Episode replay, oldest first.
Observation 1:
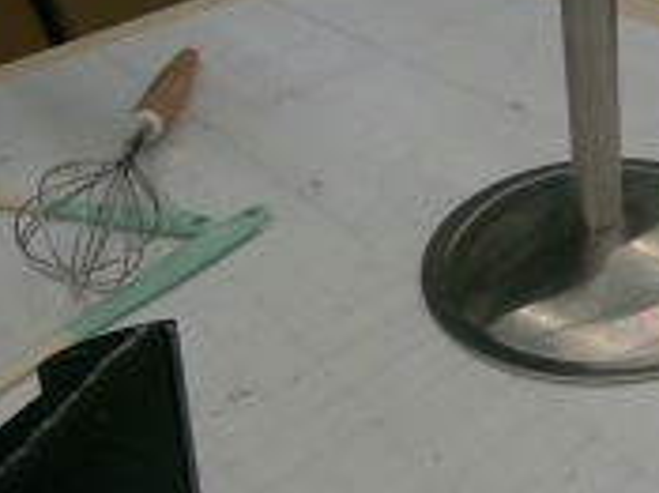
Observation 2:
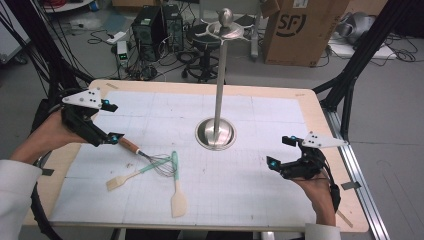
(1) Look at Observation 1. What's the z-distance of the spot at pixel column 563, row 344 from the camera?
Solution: approx. 11.1 inches
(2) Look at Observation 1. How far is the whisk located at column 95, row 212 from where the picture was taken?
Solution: approx. 17.3 inches
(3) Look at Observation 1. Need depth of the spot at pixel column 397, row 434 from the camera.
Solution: approx. 10.7 inches
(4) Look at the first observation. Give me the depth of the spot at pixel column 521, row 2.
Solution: approx. 22.3 inches
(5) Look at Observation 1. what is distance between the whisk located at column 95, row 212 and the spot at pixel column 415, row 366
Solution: approx. 8.4 inches
